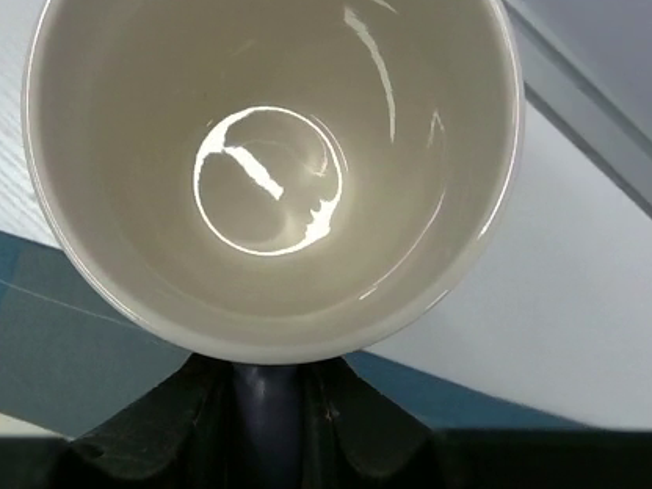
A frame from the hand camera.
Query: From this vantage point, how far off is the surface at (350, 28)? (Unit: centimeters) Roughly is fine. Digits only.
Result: 12
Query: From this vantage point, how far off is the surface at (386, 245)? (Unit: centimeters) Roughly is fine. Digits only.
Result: 12
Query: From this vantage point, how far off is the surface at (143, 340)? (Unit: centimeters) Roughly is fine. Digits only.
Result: 29
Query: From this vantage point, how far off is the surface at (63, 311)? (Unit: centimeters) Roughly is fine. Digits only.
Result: 28
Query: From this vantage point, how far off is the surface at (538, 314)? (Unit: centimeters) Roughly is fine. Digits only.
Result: 33
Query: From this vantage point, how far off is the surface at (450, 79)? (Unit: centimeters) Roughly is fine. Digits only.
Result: 11
